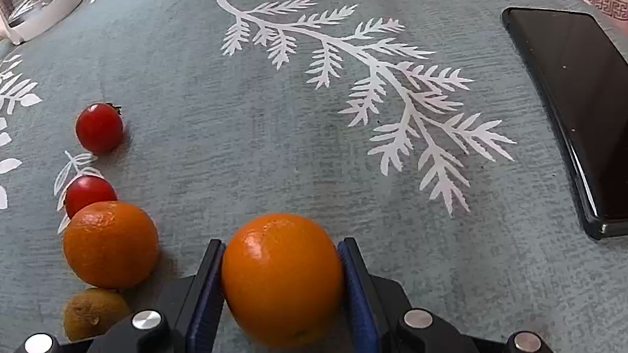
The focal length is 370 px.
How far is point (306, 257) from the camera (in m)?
0.097
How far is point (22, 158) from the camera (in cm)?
22.9
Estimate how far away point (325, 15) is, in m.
0.248
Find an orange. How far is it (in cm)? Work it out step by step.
Position in the image: (280, 263)
Opposite edges: (225, 294), (340, 265)
Apparent size = sqrt((340 - 225)^2 + (294 - 265)^2) = 119 px
Physical size: about 3.3 cm
Distance = focal length * physical size / apparent size = 370 * 3.3 / 119 = 10.3 cm
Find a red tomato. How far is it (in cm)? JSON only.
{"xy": [99, 128], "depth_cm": 19.5}
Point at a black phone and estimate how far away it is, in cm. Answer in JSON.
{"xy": [558, 54], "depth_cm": 16.3}
